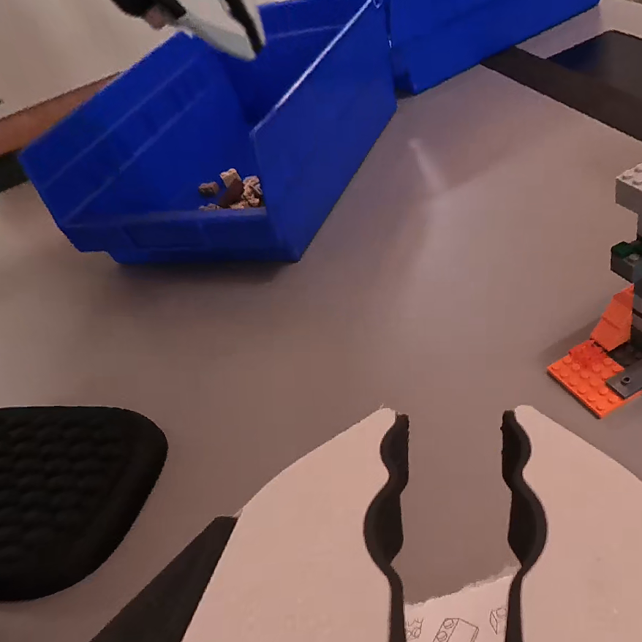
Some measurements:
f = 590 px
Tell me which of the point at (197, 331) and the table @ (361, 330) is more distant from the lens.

point at (197, 331)

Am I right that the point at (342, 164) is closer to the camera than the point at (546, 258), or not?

no

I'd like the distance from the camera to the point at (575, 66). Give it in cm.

62.6

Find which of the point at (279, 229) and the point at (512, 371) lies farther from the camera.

point at (279, 229)

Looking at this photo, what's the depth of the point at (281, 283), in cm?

49.6

